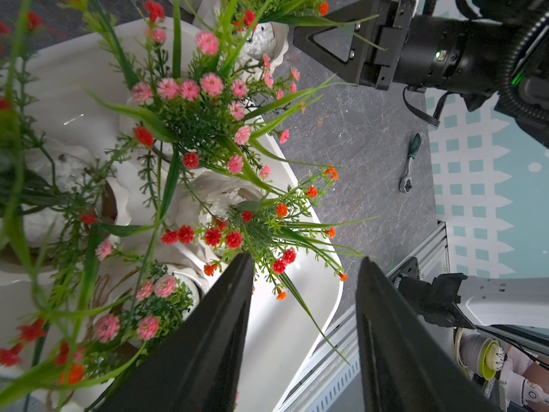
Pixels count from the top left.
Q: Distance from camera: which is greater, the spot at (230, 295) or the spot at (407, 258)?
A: spot at (407, 258)
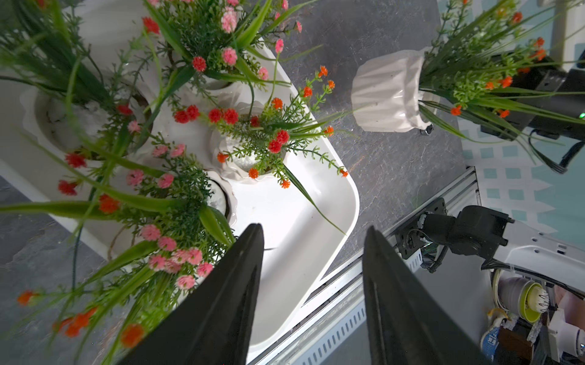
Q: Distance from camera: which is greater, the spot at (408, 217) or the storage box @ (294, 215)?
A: spot at (408, 217)
